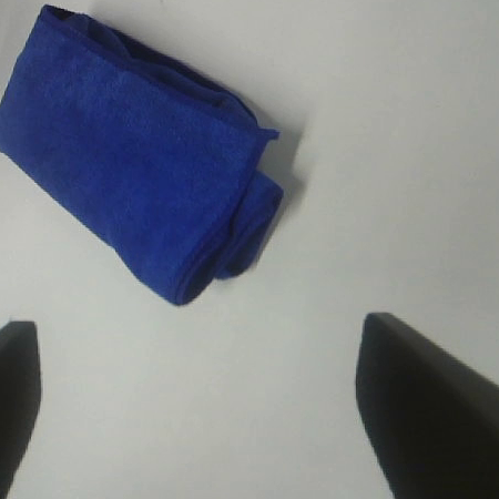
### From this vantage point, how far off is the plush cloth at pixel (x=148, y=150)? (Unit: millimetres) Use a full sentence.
The range from the camera to the plush cloth at pixel (x=148, y=150) is 269 mm.

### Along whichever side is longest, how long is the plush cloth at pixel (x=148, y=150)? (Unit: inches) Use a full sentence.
End to end, the plush cloth at pixel (x=148, y=150) spans about 6.4 in.

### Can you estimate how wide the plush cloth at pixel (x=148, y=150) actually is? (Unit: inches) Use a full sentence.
A gripper closing on the plush cloth at pixel (x=148, y=150) needs an opening of about 4.3 in.

